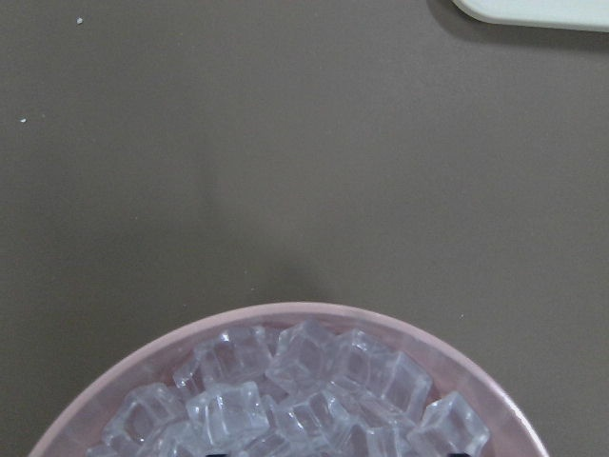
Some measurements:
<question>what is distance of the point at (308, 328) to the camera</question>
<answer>Depth: 18.5 cm.</answer>
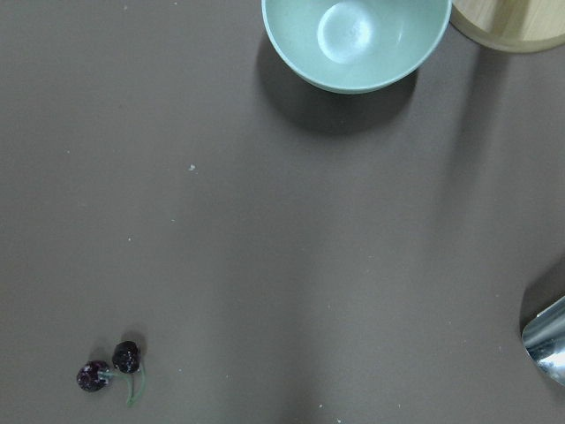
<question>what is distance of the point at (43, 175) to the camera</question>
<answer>Depth: 36.8 cm.</answer>
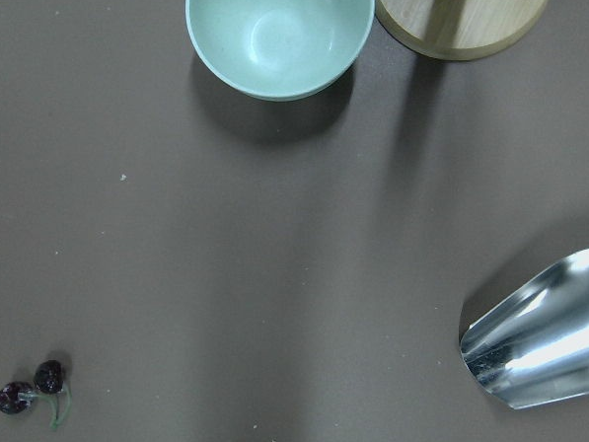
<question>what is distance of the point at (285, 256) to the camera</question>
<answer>Depth: 37.0 cm.</answer>
